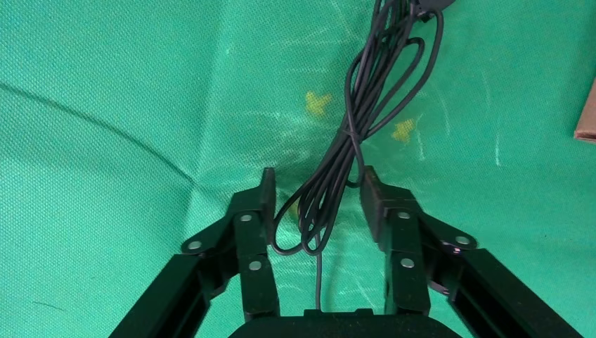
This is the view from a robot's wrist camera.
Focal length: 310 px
Operator: How far back from the lens is point <97, 313>? Report lengths in cm.
Robot: Approximately 17.1 cm.
Operator: I need to know if point <192, 152> is closer than 20 cm to the camera. True or false?
Robot: true
Operator: distance camera point <244, 210>
Report lengths in cm.
Robot: 12.2 cm from the camera.
Operator: Please report the distance between the lens and point <60, 320>. Report lengths in cm.
Robot: The depth is 16.8 cm.
Operator: Out of point <540, 275> and point <363, 316>, which is closer in?
Robot: Point <363, 316> sits closer.
Operator: Work out how far point <150, 240> is from the camera's viewpoint. Report lengths in cm.
Robot: 16.7 cm.
Operator: Please give distance of point <150, 240> from point <540, 275>. Report lengths in cm.
Robot: It comes to 27.9 cm.
